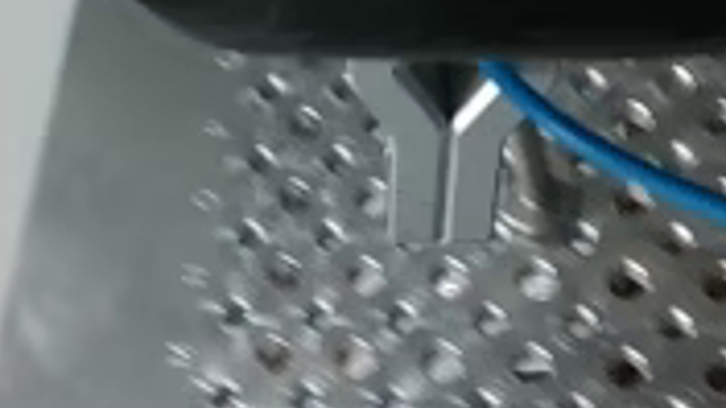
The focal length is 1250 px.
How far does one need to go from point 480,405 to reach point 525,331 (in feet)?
0.063

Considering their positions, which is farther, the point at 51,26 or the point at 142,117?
the point at 51,26

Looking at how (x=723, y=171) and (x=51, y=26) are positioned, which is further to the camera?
(x=51, y=26)

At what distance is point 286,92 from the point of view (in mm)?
317

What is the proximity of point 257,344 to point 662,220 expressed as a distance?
9.7cm

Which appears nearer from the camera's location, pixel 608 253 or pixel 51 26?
pixel 608 253

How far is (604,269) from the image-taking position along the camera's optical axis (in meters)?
0.283

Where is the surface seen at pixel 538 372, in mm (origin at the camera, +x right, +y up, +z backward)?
(39, -37, -281)

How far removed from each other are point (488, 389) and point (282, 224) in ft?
0.214

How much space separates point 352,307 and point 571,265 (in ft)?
0.168

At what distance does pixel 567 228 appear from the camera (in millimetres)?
288

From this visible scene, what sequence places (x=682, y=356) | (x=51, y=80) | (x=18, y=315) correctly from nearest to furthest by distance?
(x=682, y=356) < (x=18, y=315) < (x=51, y=80)

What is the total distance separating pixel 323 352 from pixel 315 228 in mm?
31

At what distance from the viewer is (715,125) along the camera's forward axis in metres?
0.291

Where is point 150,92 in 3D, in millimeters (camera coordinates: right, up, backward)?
(-56, 29, -329)

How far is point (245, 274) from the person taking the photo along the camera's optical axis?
0.304 meters

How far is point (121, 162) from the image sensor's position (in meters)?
0.324

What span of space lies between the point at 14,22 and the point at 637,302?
19.1cm

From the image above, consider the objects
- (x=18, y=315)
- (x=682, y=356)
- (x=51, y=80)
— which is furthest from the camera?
(x=51, y=80)

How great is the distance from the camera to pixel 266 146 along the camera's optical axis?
0.314m

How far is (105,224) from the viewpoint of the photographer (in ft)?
1.043

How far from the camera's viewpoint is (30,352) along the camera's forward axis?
1.017ft

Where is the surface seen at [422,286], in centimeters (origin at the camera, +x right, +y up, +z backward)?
(1.4, -1.9, -29.1)
